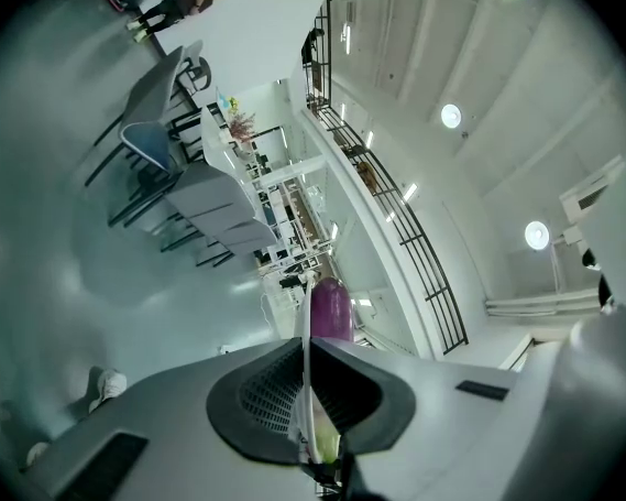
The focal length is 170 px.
camera to the spot at (x=202, y=246) distance pls
about 174 centimeters
For this image, determine the depth of the spot at (x=226, y=160).
about 101 centimeters
how much farther is the spot at (x=282, y=203) compared to the spot at (x=158, y=339)
about 335 centimeters
whats closer to the camera the spot at (x=233, y=278) or the spot at (x=246, y=218)
the spot at (x=246, y=218)
So how far away from us is the spot at (x=252, y=192) in this picture?
about 166 centimeters
Give the 3D distance separating the spot at (x=246, y=218) and the spot at (x=226, y=160).
about 48 centimeters
